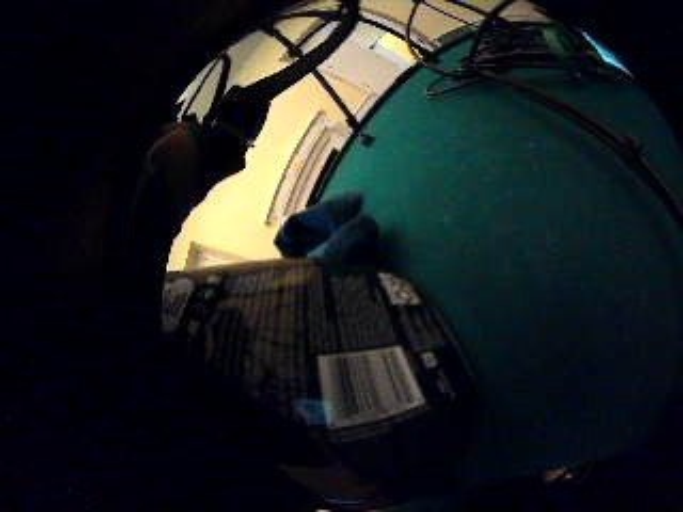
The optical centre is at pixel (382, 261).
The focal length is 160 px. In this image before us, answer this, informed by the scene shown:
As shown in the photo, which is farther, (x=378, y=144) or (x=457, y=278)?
(x=378, y=144)

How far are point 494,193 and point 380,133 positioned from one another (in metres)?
0.403

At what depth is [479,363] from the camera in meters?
0.070

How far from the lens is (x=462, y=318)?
0.294 ft

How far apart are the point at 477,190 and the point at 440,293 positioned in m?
0.080

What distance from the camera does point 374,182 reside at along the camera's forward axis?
27.6cm

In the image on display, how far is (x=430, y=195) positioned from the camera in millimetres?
145

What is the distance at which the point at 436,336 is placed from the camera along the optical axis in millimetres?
89

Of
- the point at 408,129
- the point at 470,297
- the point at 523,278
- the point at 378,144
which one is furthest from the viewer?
the point at 378,144

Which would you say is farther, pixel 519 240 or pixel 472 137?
pixel 472 137

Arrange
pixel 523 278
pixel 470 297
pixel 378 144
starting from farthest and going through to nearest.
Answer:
pixel 378 144 > pixel 470 297 > pixel 523 278

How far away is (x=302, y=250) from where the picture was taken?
229mm

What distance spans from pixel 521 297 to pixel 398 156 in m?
0.249

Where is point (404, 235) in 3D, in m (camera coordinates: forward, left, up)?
(0.162, -0.023, 0.026)

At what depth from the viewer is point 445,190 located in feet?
0.424

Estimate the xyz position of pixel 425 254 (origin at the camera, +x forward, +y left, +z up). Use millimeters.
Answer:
(131, -36, 6)

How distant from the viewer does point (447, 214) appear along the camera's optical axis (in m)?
0.121

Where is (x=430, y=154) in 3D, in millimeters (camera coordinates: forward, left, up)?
(159, -55, 123)

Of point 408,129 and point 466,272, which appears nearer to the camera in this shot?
point 466,272

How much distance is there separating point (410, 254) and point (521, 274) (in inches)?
3.67

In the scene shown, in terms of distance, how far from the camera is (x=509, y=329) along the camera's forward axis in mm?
64

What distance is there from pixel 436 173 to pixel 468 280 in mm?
112
